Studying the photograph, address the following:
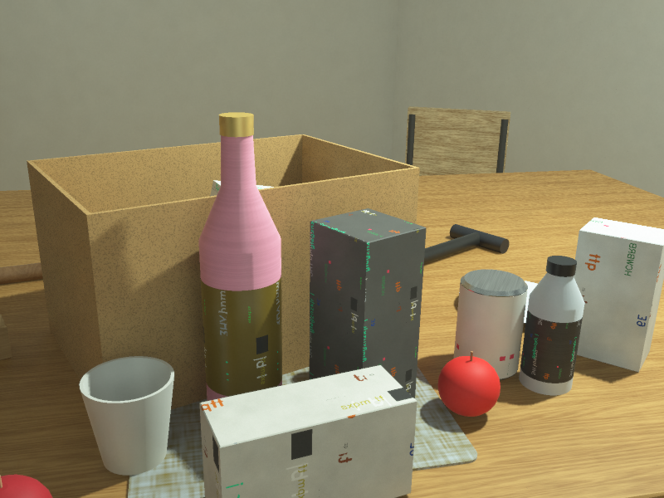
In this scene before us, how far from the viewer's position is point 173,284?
64.7cm

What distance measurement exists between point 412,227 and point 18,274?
0.654 meters

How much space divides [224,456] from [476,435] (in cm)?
28.2

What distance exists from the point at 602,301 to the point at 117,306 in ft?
1.769

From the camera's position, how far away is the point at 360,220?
0.643m

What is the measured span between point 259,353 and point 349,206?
20.4cm

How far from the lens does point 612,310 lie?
776mm

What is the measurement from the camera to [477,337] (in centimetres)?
73.8

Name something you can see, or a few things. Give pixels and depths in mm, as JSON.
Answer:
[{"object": "box", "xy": [618, 290], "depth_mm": 766}, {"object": "can", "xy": [491, 319], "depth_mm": 725}, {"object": "cup", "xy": [134, 421], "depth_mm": 563}]

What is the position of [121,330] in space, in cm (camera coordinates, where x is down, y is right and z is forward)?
(7.7, -19.8, 63.0)

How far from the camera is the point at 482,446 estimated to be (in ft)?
2.098

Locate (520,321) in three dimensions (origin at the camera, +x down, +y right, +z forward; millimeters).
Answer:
(80, 209, 739)

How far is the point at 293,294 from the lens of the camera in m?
0.731

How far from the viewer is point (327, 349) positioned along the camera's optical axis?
2.165 feet

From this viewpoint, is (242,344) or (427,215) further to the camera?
(427,215)

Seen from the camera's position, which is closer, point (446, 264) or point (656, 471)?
point (656, 471)

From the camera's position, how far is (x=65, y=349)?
78.3cm

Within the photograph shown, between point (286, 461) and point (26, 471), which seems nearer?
point (286, 461)
